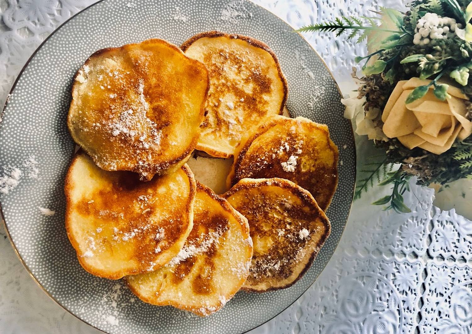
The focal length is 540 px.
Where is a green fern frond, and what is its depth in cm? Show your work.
Pixel: (348, 25)
Endpoints: (297, 29), (402, 32)
Apparent span = √((402 - 297)² + (32 - 29)²) = 105 px
True span ≈ 7.6 cm
Distance = focal length · true span / apparent span = 540 · 7.6 / 105 = 39.1 cm
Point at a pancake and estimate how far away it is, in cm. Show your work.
Pixel: (138, 107)
Endpoints: (78, 144), (205, 68)
Apparent span = √((205 - 78)² + (144 - 68)²) = 148 px
True span ≈ 11.1 cm
Distance = focal length · true span / apparent span = 540 · 11.1 / 148 = 40.5 cm
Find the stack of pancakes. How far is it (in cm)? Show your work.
Pixel: (166, 194)
Endpoints: (100, 50), (282, 286)
Apparent span = √((282 - 100)² + (286 - 50)²) = 298 px
True span ≈ 23.4 cm
Distance = focal length · true span / apparent span = 540 · 23.4 / 298 = 42.4 cm
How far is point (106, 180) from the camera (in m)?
0.41
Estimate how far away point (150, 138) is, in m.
0.41
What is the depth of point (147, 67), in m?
0.41
